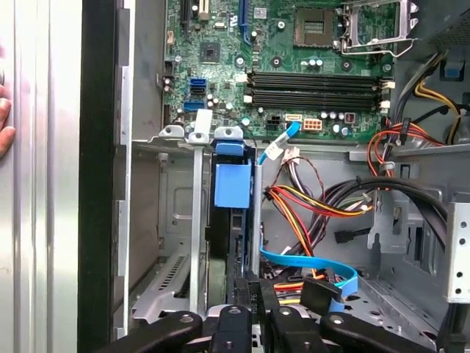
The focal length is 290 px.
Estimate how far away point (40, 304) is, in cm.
34.2
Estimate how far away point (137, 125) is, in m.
0.250
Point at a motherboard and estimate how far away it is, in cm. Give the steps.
Location: (263, 62)
Edge pixels: (164, 71), (392, 71)
Apparent size = 392 - 164 = 228 px
Actual size: about 24.1 cm
Depth = focal length * actual size / apparent size = 290 * 24.1 / 228 = 30.7 cm
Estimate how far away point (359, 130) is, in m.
0.310
